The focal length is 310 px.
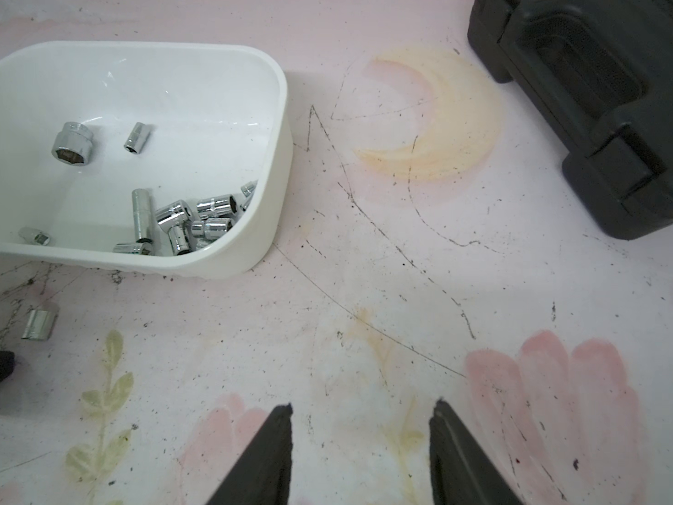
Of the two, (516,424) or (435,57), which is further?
(435,57)

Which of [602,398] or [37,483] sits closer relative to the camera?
[602,398]

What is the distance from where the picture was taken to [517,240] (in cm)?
22.5

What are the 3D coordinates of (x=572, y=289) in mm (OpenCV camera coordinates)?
(168, 24, 208)

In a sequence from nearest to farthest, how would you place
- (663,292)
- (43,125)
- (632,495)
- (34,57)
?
(632,495) < (663,292) < (34,57) < (43,125)

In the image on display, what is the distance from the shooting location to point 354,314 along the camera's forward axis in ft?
0.728

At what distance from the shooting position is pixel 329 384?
20.7 centimetres

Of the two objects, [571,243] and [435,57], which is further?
[435,57]

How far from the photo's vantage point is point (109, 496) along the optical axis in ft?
0.660

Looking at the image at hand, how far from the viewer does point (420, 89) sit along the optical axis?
0.288 metres

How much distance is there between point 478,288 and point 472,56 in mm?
225

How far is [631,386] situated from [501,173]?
161mm

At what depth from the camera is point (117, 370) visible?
0.228m

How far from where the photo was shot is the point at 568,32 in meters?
0.228

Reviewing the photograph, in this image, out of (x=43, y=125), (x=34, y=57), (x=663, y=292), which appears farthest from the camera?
(x=43, y=125)

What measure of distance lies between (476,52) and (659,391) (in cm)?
29.2

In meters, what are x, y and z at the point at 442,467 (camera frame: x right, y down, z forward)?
(0.029, 0.053, 0.081)

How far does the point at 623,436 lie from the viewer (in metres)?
0.176

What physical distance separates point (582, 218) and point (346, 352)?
20.2 centimetres

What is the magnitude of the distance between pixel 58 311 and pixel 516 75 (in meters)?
0.405

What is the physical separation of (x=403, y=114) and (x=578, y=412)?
0.248 m

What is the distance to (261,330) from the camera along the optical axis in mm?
226

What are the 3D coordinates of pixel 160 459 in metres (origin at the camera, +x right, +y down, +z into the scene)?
(-0.110, 0.121, 0.205)
